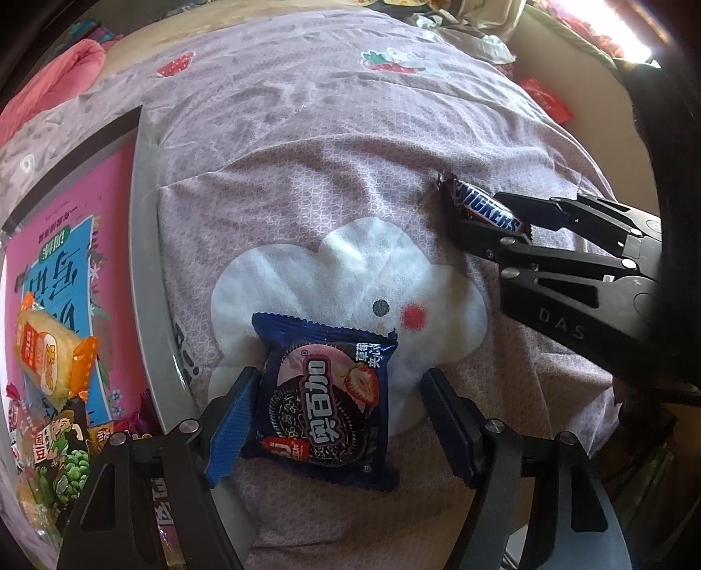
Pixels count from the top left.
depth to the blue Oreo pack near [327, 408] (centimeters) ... 9.8
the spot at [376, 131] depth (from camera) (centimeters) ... 14.6
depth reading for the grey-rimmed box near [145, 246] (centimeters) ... 11.1
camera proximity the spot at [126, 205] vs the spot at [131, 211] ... spot at [131, 211]
